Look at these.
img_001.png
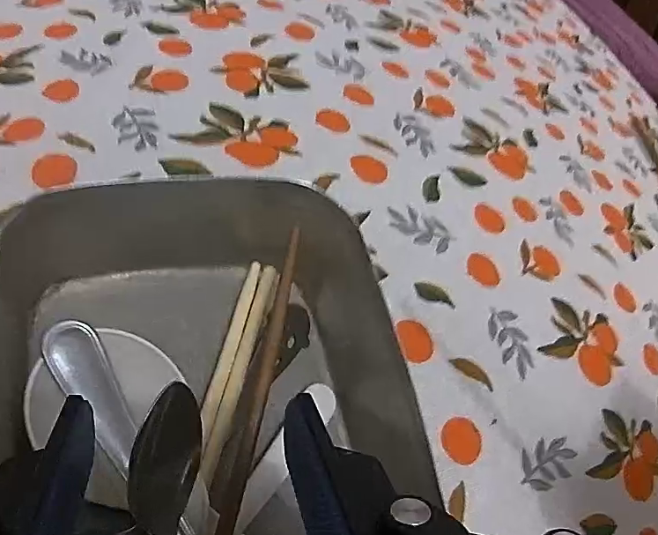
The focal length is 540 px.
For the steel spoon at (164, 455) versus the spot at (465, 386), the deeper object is the spot at (465, 386).
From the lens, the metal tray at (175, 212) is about 0.189 m away.
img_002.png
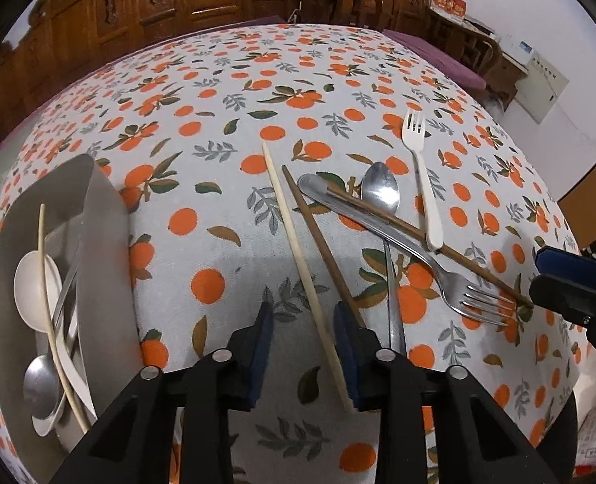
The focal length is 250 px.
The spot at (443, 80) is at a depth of 0.320 m.
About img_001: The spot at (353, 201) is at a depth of 0.276 m.
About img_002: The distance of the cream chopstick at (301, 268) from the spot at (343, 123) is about 0.148 m.
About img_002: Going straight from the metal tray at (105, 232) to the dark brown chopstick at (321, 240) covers 0.130 m.
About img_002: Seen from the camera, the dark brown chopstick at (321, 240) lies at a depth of 0.149 m.
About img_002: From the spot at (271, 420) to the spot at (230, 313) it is 0.063 m.
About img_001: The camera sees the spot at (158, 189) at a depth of 0.178 m.
